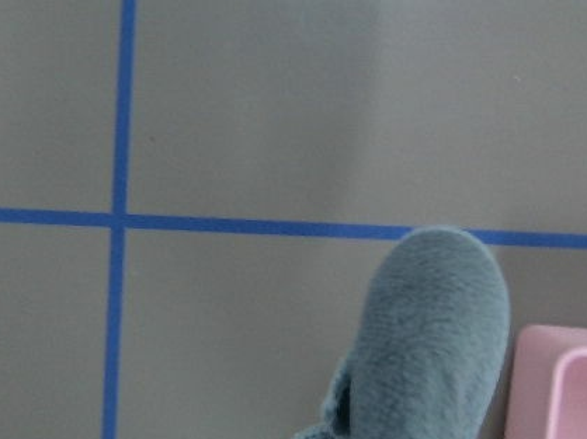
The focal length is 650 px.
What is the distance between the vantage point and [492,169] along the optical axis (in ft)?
1.427

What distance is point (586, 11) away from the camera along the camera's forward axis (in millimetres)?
425

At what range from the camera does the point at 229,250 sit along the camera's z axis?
0.447 m

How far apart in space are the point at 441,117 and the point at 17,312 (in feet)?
1.051

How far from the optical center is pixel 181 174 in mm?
446

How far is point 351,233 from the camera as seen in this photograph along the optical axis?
0.443 meters

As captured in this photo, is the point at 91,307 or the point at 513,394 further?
the point at 91,307

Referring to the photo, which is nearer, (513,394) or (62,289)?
(513,394)

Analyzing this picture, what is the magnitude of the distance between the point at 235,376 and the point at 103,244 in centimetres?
12.8

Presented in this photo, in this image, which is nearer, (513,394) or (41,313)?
(513,394)

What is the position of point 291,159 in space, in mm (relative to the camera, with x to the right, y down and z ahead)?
(-1, -41, 441)

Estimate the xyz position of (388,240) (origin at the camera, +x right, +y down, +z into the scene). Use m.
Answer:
(0.065, 0.014, 0.442)

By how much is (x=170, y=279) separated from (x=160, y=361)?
0.058 meters

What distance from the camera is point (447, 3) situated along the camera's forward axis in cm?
43.0

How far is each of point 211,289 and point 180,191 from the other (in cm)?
7.1

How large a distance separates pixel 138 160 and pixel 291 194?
10.6 cm

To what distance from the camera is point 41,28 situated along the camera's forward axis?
0.445 meters

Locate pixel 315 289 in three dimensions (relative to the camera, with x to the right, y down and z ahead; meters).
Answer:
(0.015, 0.048, 0.446)

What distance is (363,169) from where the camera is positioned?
439 millimetres

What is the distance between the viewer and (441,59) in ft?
1.418

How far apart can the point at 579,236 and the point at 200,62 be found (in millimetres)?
283
